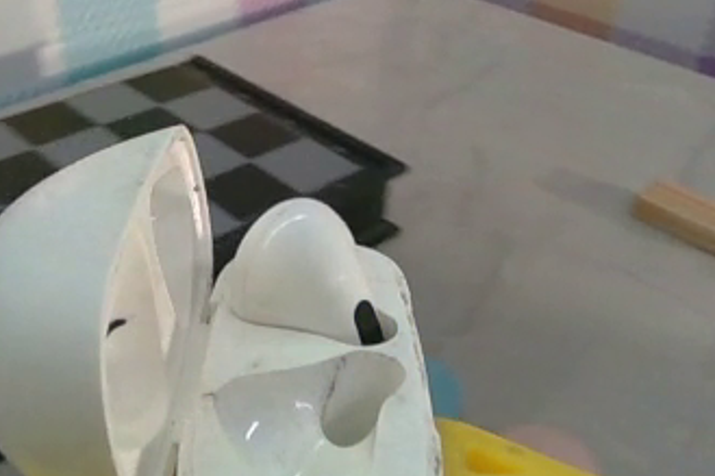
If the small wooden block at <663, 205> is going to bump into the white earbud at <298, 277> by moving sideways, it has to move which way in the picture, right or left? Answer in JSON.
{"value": "left"}
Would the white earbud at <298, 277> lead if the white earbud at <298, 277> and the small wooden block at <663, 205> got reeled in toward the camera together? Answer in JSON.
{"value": "yes"}
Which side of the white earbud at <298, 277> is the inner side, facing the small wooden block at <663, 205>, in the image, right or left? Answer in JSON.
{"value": "right"}
